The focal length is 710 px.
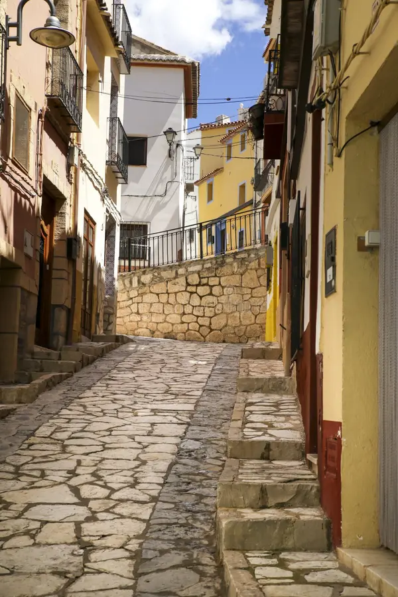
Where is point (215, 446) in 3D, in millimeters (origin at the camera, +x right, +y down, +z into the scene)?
(152, 1388, 6664)

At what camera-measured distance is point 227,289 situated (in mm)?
18156

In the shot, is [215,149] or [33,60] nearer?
[33,60]

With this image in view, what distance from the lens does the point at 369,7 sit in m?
3.59

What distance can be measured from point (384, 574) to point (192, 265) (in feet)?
50.2

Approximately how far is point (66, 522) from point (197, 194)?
37.0m

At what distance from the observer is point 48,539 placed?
463 cm

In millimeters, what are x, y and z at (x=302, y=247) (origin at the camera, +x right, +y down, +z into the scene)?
(1001, -499, 6910)

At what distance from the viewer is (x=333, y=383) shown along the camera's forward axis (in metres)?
4.11

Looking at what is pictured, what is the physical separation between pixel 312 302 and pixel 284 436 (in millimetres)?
1208

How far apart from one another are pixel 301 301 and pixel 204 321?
1143 cm

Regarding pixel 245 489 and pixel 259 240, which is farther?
pixel 259 240

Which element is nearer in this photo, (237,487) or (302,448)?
(237,487)

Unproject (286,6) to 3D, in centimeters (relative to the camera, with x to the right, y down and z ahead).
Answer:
(80, -268, 654)

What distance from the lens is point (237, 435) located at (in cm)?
578

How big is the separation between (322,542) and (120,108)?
14.6 metres

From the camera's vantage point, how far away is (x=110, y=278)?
1692 centimetres

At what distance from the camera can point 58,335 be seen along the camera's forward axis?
11.9m

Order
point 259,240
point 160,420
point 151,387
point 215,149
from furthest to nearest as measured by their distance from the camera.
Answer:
point 215,149, point 259,240, point 151,387, point 160,420

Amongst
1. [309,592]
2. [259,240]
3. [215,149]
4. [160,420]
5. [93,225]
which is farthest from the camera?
[215,149]

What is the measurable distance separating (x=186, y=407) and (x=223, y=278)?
33.3 ft

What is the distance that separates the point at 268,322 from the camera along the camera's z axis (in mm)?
15992

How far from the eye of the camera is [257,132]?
1200 centimetres
